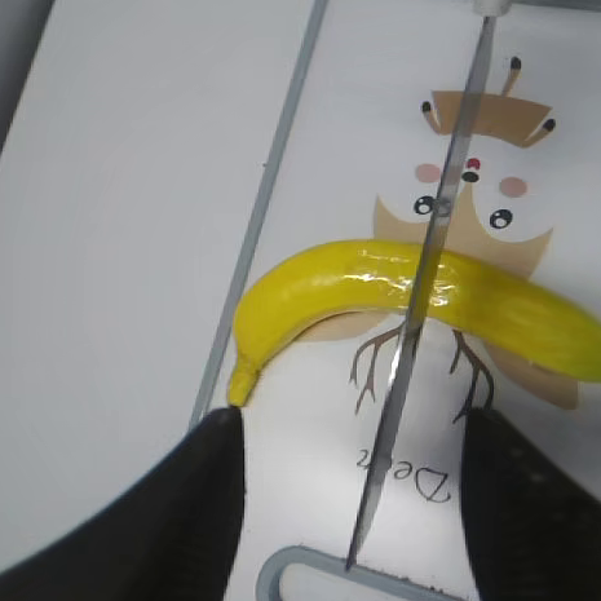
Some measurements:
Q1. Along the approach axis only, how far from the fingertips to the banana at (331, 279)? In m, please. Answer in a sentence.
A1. Counting only the direction the gripper points, the banana at (331, 279) is ahead of the jaw tips by 0.169 meters.

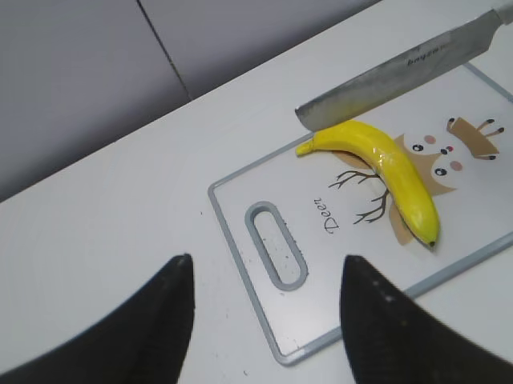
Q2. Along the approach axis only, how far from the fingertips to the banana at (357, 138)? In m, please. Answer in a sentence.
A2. Counting only the direction the gripper points, the banana at (357, 138) is ahead of the jaw tips by 0.324 meters.

